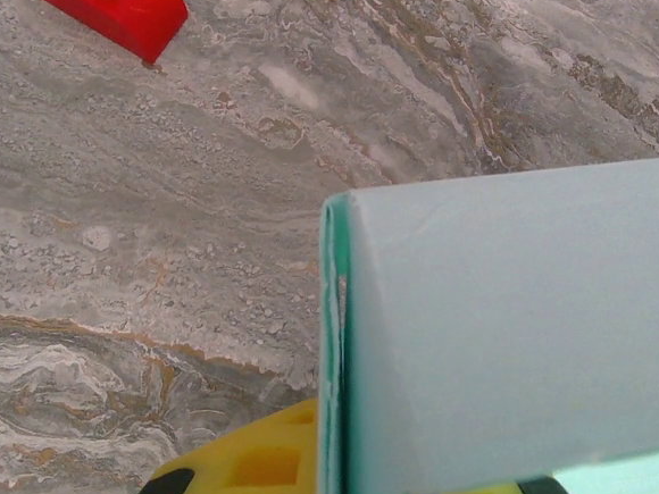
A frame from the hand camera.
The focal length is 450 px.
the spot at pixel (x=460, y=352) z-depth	0.072 meters.
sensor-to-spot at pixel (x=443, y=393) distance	0.066 meters.
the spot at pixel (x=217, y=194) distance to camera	0.204 meters.
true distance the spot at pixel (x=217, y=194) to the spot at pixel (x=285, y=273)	0.047 meters.
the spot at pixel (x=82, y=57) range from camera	0.198 meters.
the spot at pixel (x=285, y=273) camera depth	0.206 meters.
